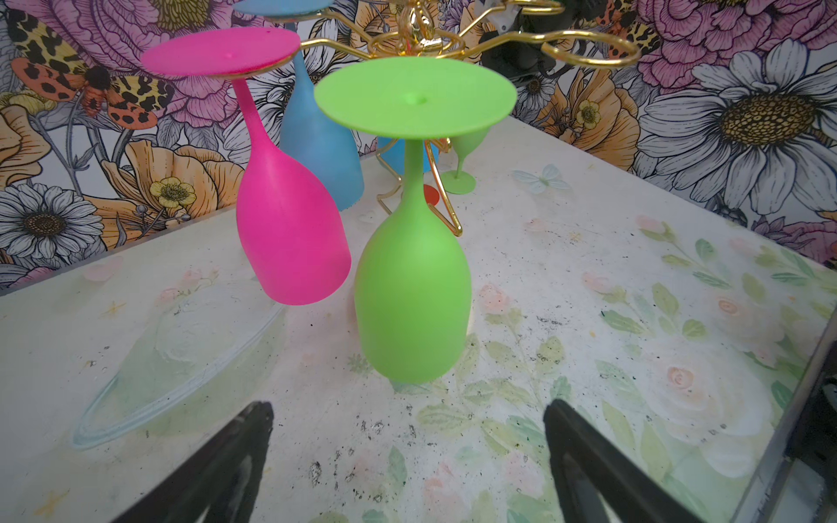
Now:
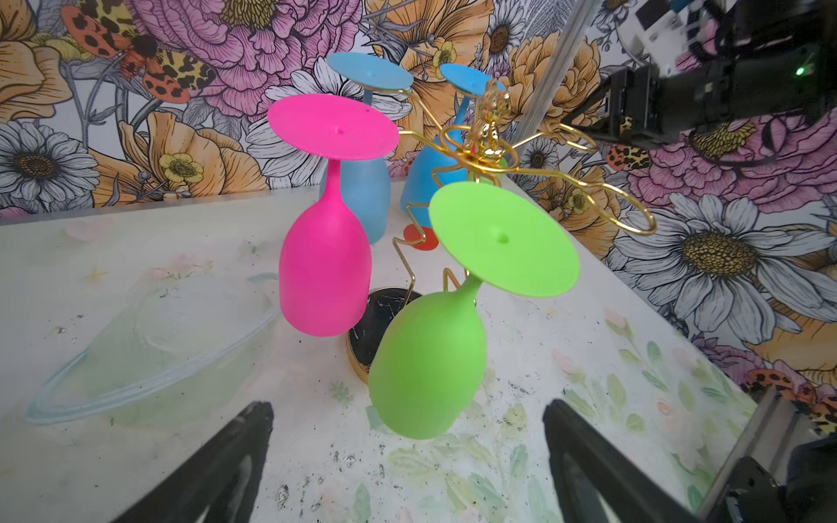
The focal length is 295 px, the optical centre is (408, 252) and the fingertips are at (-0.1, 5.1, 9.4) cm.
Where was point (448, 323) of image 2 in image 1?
[410, 242]
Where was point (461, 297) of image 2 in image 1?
[409, 201]
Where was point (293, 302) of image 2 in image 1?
[266, 275]
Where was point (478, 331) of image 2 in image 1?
[444, 240]
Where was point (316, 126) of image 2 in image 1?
[204, 56]
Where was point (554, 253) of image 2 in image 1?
[486, 96]
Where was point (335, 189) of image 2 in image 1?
[259, 132]
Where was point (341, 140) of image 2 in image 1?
[231, 61]
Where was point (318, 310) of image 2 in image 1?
[293, 275]
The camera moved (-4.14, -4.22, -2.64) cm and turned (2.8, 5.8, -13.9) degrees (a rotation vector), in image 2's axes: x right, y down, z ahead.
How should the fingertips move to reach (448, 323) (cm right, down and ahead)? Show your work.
In image 1: (410, 242)
Lens distortion: small
Without the rotation = (410, 242) rotated by (-2.8, -5.8, 13.9) degrees = (381, 253)
Shift in y = 253 - 323 = -70 px
Pixels from centre = 253 - 252 = 1 px
Depth = (focal length * move down - pixels from centre * move ahead) / shift = (295 * (-4.22) - 1 * (-2.64)) / (-70) = (-1244.9 - (-2.64)) / (-70) = -1242.26 / (-70) = 17.7 cm
Right of the camera ~ 2.4 cm
Down from the camera ~ 4.0 cm
From the fingertips = (right, down, depth) - fingertips = (2.4, 4.0, 17.7) - (-0.1, 5.1, 9.4) = (2.5, -1.1, 8.3) cm
Between the fingers? no
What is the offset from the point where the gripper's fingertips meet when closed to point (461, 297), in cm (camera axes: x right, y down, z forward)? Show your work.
In image 1: (409, 201)
Lens distortion: small
Without the rotation = (409, 201) rotated by (-2.8, -5.8, 13.9) degrees = (390, 214)
Shift in y = 214 - 297 = -83 px
Pixels from centre = 214 - 252 = -38 px
Depth = (focal length * move down - pixels from centre * move ahead) / shift = (295 * (-4.22) - (-38) * (-2.64)) / (-83) = (-1244.9 - 100.32) / (-83) = -1345.22 / (-83) = 16.2 cm
Right of the camera ~ 2.9 cm
Down from the camera ~ 2.3 cm
From the fingertips = (right, down, depth) - fingertips = (2.9, 2.3, 16.2) - (-0.1, 5.1, 9.4) = (3.0, -2.8, 6.8) cm
Between the fingers? no
